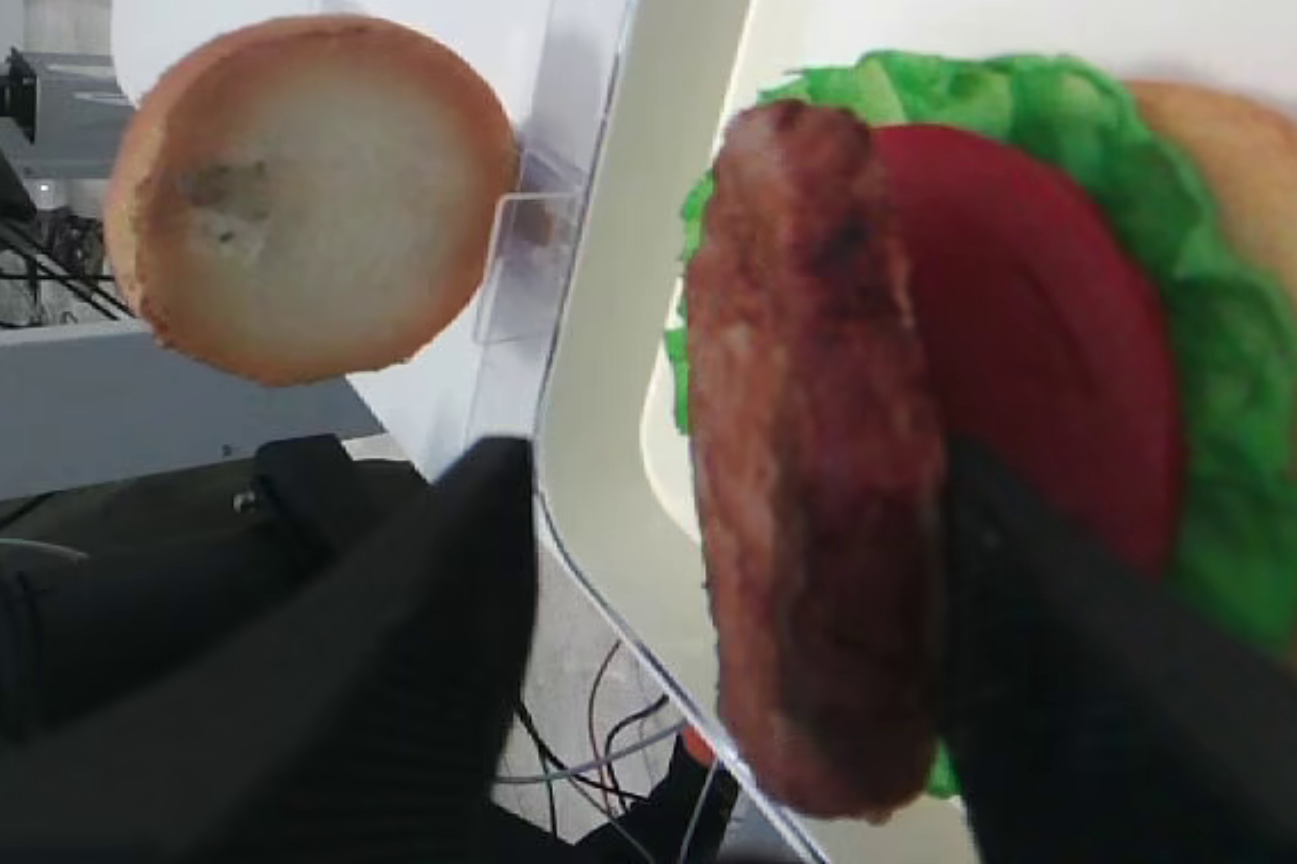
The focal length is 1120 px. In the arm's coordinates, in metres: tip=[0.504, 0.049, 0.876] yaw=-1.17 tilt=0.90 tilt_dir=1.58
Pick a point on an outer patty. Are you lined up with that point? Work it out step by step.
Outer patty: pixel (819, 445)
Going straight down, the gripper lands at: (997, 442)
Offset right in the image ~ 0.016 m (measured in the arm's xy plane; from this camera angle, the point appears left of the landing spot)
Offset up in the image ~ 0.010 m
Image right, in the arm's axes = (cos(yaw), sin(yaw)) = (cos(-1.17), sin(-1.17)) = (0.390, -0.921)
Image up, in the arm's axes = (-sin(yaw), cos(yaw)) = (0.921, 0.390)
Move = offset right * image right + offset up * image up = 0.016 * (0.390, -0.921) + 0.010 * (0.921, 0.390) = (0.015, -0.011) m
New position = tip + move = (0.504, 0.049) + (0.015, -0.011) = (0.519, 0.038) m
Distance to move = sqrt(0.015**2 + (-0.011)**2) = 0.019 m
Lined up (within 0.02 m)? 0.019 < 0.02, so yes
